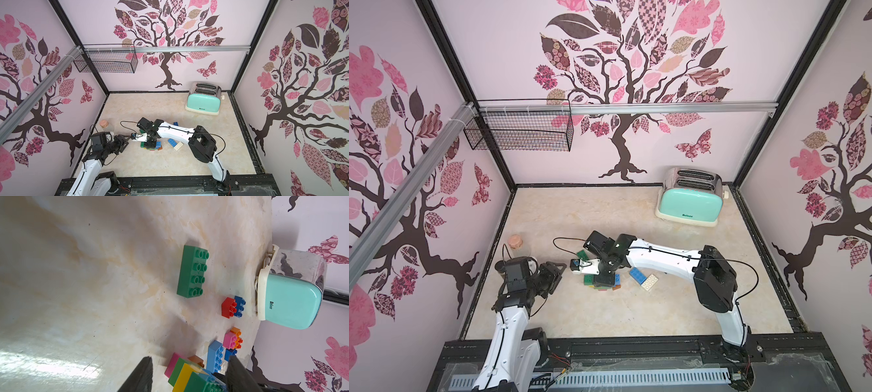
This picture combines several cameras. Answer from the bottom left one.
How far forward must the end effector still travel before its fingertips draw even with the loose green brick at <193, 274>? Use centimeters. 11.6
